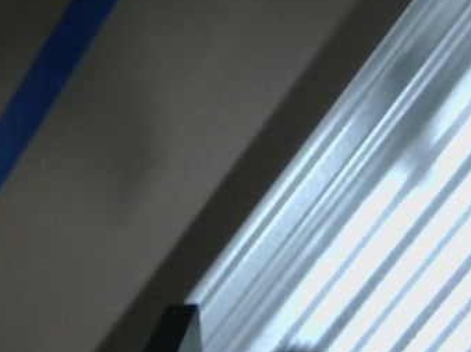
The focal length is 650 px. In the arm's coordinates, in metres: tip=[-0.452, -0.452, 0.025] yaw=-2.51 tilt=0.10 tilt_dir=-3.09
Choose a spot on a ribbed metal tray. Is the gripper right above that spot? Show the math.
Ribbed metal tray: pixel (429, 35)
Where the gripper would land: (351, 267)
Offset right in the image ≈ 0.022 m
Offset up in the image ≈ 0.069 m
Image right, in the arm's axes = (cos(yaw), sin(yaw)) = (cos(-2.51), sin(-2.51)) = (-0.807, -0.590)
Image up, in the arm's axes = (-sin(yaw), cos(yaw)) = (0.590, -0.807)
Move = offset right * image right + offset up * image up = 0.022 * (-0.807, -0.590) + 0.069 * (0.590, -0.807) = (0.023, -0.069) m
Goal = tip + move = (-0.452, -0.452) + (0.023, -0.069) = (-0.429, -0.521) m
Length of the move = sqrt(0.023^2 + (-0.069)^2) = 0.073 m
Lined up (within 0.02 m)? 0.073 >= 0.02, so no
